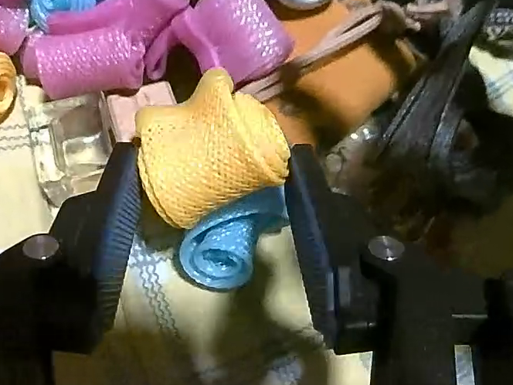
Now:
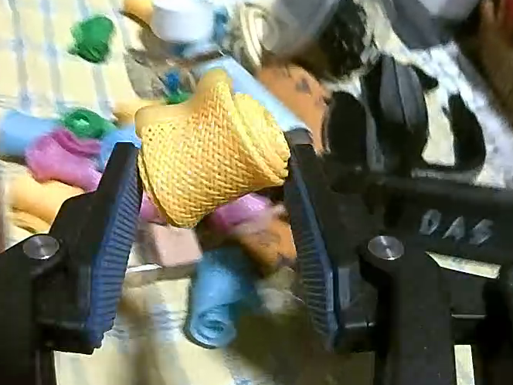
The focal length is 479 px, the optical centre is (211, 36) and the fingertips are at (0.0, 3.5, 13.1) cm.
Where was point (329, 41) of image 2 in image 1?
out of view
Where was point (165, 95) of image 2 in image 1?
out of view
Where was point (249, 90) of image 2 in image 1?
out of view
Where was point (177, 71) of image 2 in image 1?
out of view
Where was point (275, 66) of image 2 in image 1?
out of view
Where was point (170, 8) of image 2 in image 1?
out of view
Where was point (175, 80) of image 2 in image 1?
out of view
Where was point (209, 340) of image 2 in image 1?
[211, 281]
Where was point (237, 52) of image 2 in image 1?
out of view
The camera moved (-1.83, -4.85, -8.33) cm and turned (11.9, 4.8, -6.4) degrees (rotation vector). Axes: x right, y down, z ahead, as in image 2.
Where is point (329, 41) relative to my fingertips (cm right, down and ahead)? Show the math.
Same point in image 1: out of view, so can't triangulate
Estimated depth ≈ 31.2 cm
Right of the camera ≈ 7.9 cm
Down from the camera ≈ 0.3 cm
From the fingertips = (right, down, depth) − fingertips = (7.9, 0.3, 31.2) − (0.0, 3.5, 13.1) = (7.9, -3.2, 18.1) cm
Would the fingertips close on that exact spot? no
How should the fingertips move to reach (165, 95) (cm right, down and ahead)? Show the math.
Same point in image 1: out of view, so can't triangulate
Estimated depth ≈ 30.5 cm
Right of the camera = (x − centre x) × depth ÷ focal length = (165 − 211) × 30.5 ÷ 479 = -2.9 cm
Down from the camera = (y − centre y) × depth ÷ focal length = (95 − 36) × 30.5 ÷ 479 = 3.8 cm
From the fingertips = (right, down, depth) − fingertips = (-2.9, 3.8, 30.5) − (0.0, 3.5, 13.1) = (-2.9, 0.3, 17.4) cm
Would the fingertips close on that exact spot? no
